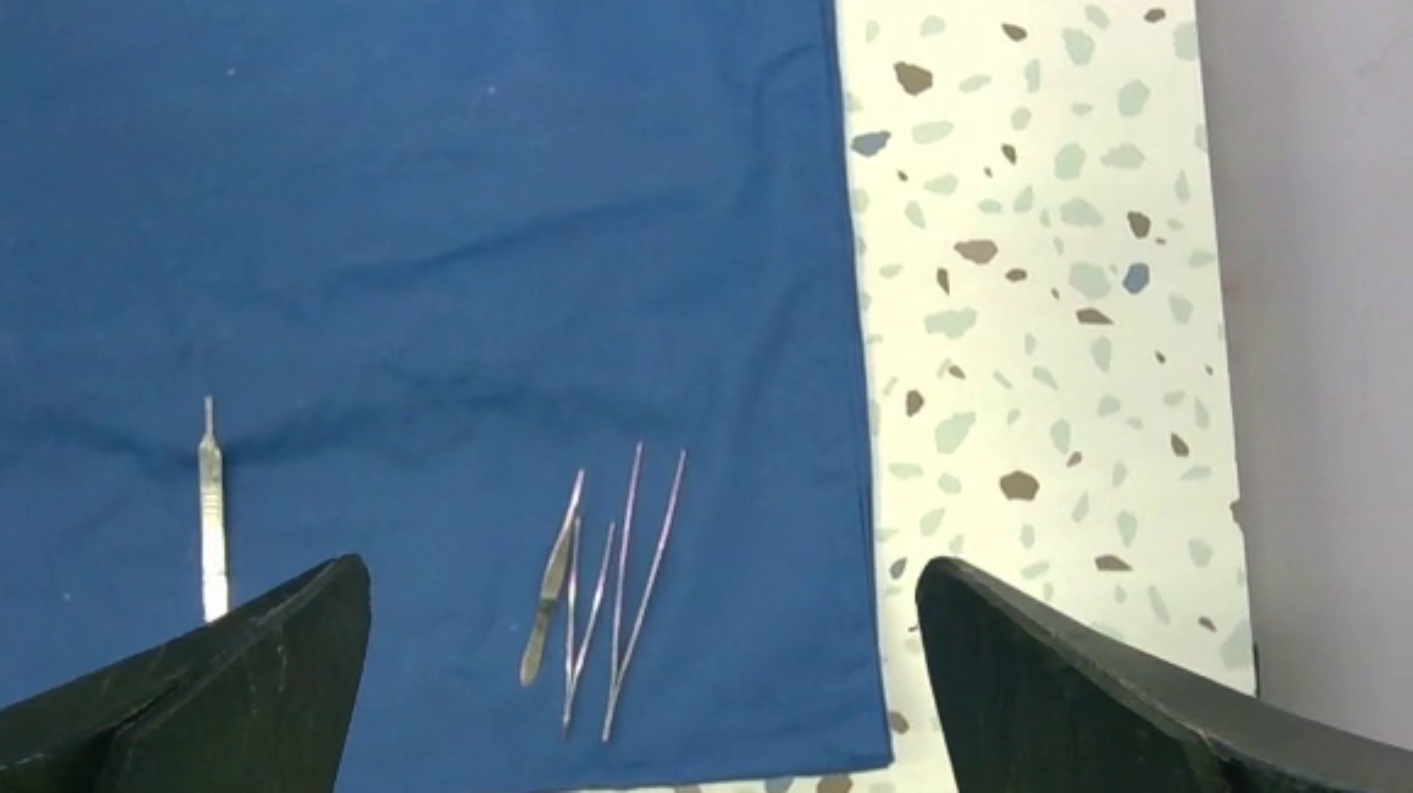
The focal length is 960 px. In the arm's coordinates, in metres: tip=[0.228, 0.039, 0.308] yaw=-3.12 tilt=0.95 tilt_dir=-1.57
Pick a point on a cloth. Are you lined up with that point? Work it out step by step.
Cloth: pixel (440, 169)
Where the gripper would land if lowered straight down: (623, 554)
Offset right in the picture: about -0.085 m
Offset up in the picture: about 0.175 m
Picture right, in the arm's axes = (cos(yaw), sin(yaw)) = (cos(-3.12), sin(-3.12)) = (-1.000, -0.022)
Picture up, in the arm's axes = (-sin(yaw), cos(yaw)) = (0.022, -1.000)
Move = offset right * picture right + offset up * picture up = -0.085 * (-1.000, -0.022) + 0.175 * (0.022, -1.000) = (0.089, -0.173) m
New position = tip + move = (0.228, 0.039) + (0.089, -0.173) = (0.317, -0.134) m
Length of the move = sqrt(0.089^2 + (-0.173)^2) = 0.195 m
Lined up (within 0.02 m)? 0.195 >= 0.02, so no
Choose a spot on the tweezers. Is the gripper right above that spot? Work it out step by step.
Tweezers: pixel (560, 562)
Where the gripper would land if lowered straight down: (623, 554)
Offset right in the picture: about -0.029 m
Offset up in the picture: about -0.003 m
Picture right, in the arm's axes = (cos(yaw), sin(yaw)) = (cos(-3.12), sin(-3.12)) = (-1.000, -0.022)
Picture up, in the arm's axes = (-sin(yaw), cos(yaw)) = (0.022, -1.000)
Move = offset right * picture right + offset up * picture up = -0.029 * (-1.000, -0.022) + (-0.003) * (0.022, -1.000) = (0.029, 0.004) m
New position = tip + move = (0.228, 0.039) + (0.029, 0.004) = (0.257, 0.043) m
Length of the move = sqrt(0.029^2 + 0.004^2) = 0.029 m
Lined up (within 0.02 m)? 0.029 >= 0.02, so no
